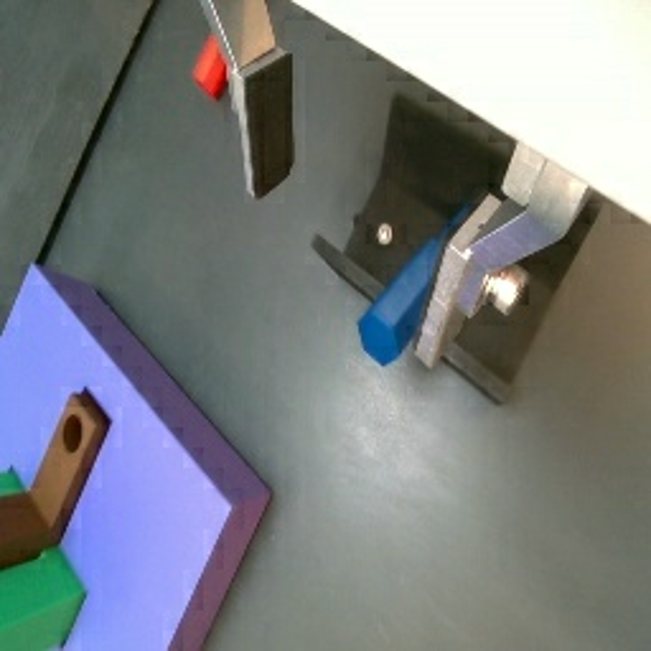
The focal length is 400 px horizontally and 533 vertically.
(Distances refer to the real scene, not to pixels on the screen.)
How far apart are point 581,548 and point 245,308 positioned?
23.6 cm

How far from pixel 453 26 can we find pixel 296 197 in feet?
0.762

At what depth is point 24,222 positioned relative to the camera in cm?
37.3

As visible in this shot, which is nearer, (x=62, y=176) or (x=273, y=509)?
(x=273, y=509)

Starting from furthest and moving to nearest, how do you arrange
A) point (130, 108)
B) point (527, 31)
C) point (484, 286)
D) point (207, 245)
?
point (130, 108), point (207, 245), point (484, 286), point (527, 31)

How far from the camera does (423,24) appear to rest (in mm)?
74

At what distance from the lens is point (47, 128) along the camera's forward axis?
1.193 ft

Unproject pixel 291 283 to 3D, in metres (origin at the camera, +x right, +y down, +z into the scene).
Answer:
(-0.019, -0.024, 0.289)

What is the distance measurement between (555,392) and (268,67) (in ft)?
0.656

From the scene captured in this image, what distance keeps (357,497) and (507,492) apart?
0.289 ft

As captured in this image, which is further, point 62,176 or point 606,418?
point 62,176

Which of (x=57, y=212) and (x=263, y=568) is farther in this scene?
(x=57, y=212)

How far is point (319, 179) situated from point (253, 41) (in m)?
0.179

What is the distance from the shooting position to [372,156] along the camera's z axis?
0.279 meters

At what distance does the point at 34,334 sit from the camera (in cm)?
30.2

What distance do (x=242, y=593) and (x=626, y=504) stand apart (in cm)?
23.3

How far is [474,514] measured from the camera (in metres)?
0.228

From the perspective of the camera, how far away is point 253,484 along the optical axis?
26.3cm

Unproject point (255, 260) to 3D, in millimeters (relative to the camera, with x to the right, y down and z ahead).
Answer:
(-47, -39, 303)

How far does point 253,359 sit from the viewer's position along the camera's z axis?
29.3 centimetres

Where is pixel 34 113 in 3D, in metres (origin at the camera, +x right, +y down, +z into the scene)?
(-0.257, -0.146, 0.357)

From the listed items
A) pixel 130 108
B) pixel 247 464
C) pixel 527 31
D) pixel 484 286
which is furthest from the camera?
pixel 130 108

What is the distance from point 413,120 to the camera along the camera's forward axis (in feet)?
0.769
